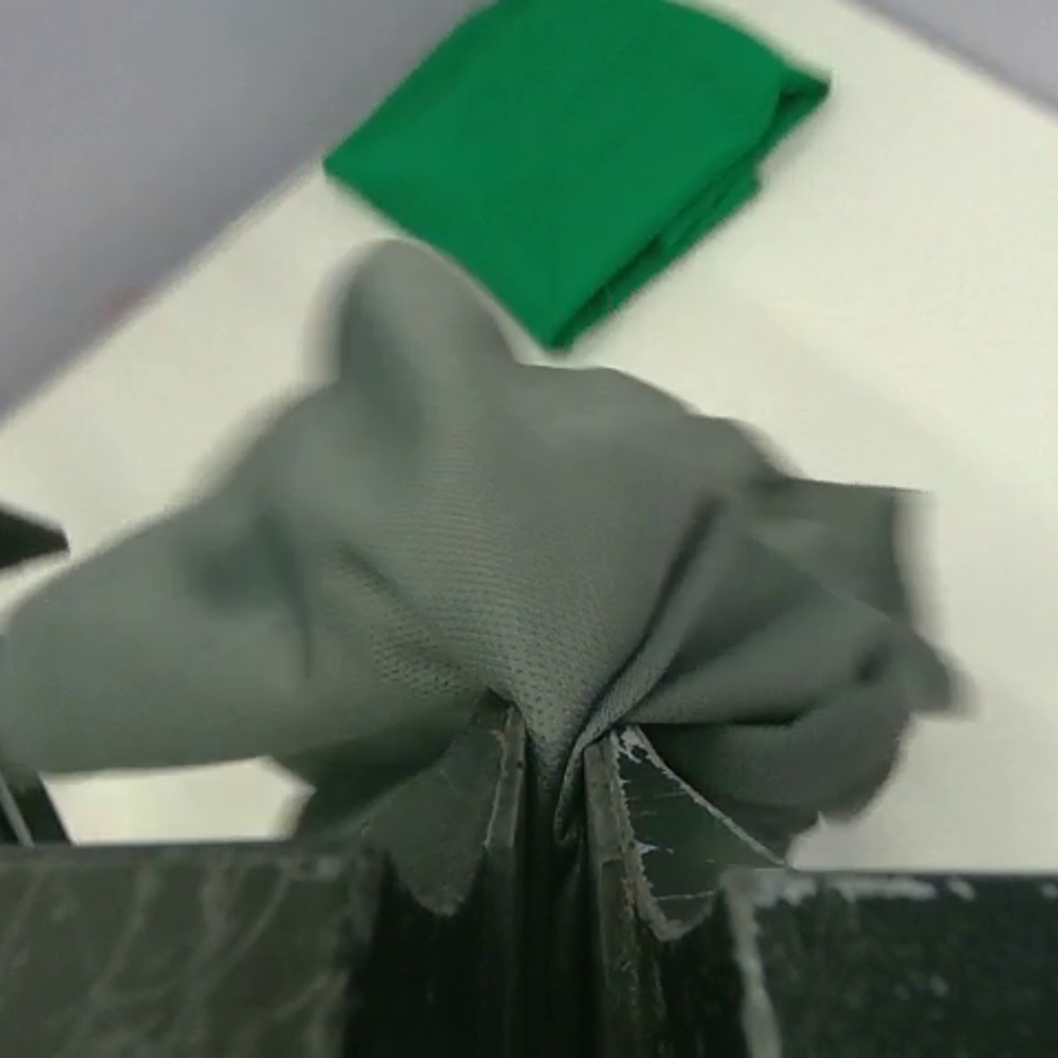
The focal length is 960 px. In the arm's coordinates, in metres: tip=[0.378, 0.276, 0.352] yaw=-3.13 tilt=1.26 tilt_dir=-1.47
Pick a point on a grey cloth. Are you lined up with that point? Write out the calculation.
Grey cloth: at (488, 530)
Where the gripper would land, going straight down: (561, 711)
Gap right in the picture ≈ 0.000 m
Gap up in the picture ≈ 0.015 m
Picture right, in the arm's axes = (cos(yaw), sin(yaw)) = (cos(-3.13), sin(-3.13)) = (-1.000, -0.012)
Picture up, in the arm's axes = (-sin(yaw), cos(yaw)) = (0.012, -1.000)
Move = gap right · picture right + gap up · picture up = 0.000 · (-1.000, -0.012) + 0.015 · (0.012, -1.000) = (0.000, -0.015) m
New position = tip + move = (0.378, 0.276) + (0.000, -0.015) = (0.378, 0.261) m
Length of the move = √(0.000² + (-0.015)²) = 0.015 m
Lined up (within 0.02 m)? 0.015 < 0.02, so yes
